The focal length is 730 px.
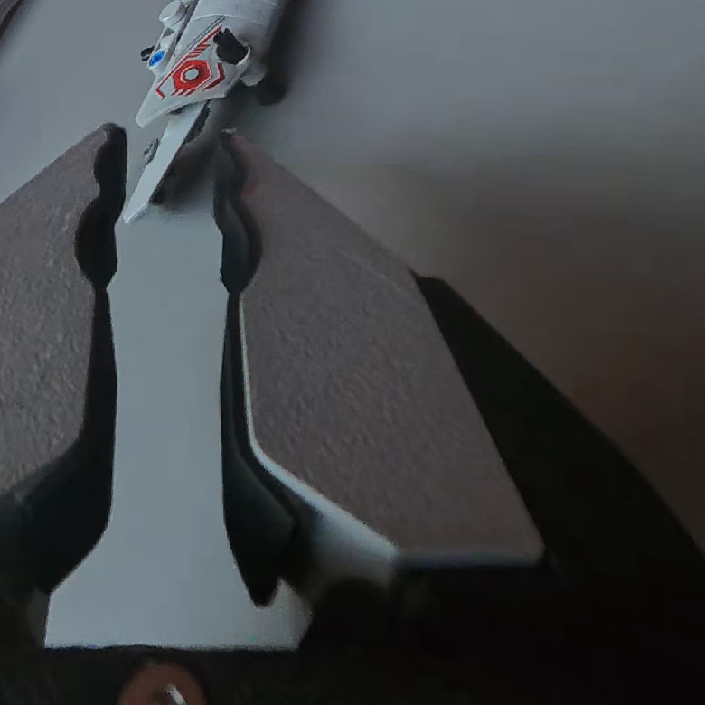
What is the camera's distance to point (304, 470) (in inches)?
2.96

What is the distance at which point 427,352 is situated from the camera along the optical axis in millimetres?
90

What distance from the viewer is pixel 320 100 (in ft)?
0.614

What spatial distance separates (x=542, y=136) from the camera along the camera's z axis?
0.171m

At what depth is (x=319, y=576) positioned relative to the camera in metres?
0.078

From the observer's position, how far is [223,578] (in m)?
0.160

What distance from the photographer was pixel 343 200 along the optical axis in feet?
0.583

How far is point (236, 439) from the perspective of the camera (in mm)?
80
